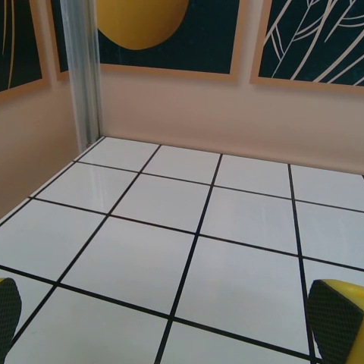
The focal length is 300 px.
How much more depth does the metal post at column 81, row 75 have than the surface at column 8, row 143?

around 12.2 centimetres

Which has more distance from the camera: the surface at column 260, row 231 or the surface at column 249, row 289?

the surface at column 260, row 231

For this image, determine the depth of the surface at column 198, row 91.

around 48.0 centimetres

